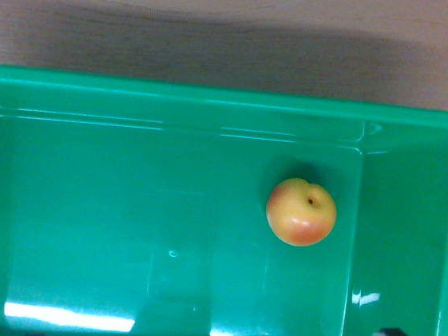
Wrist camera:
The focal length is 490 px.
Please determine how far apart point (444, 316) and point (228, 269) are.
[A] 19.1 centimetres
[B] 4.0 centimetres
[C] 8.7 centimetres
A

Determine the distance from point (67, 50) to the green plastic bin at pixel (197, 104).
[A] 17.3 centimetres
[B] 10.9 centimetres
[C] 27.3 centimetres
A

What is the depth value of the green plastic bin at pixel (197, 104)?
[A] 68.8 centimetres
[B] 98.0 centimetres
[C] 48.3 centimetres
[D] 33.9 centimetres
D

So how far away from us is point (184, 267) in this picture?
[A] 16.0 centimetres
[B] 27.4 centimetres
[C] 9.4 centimetres
[D] 46.7 centimetres
D

what is distance of point (67, 50) to the camera
[A] 208.2 centimetres
[B] 44.2 centimetres
[C] 95.9 centimetres
B

Checking: how far is point (404, 3) from my camera right now?
[A] 10.0 centimetres
[B] 21.6 centimetres
[C] 46.5 centimetres
C

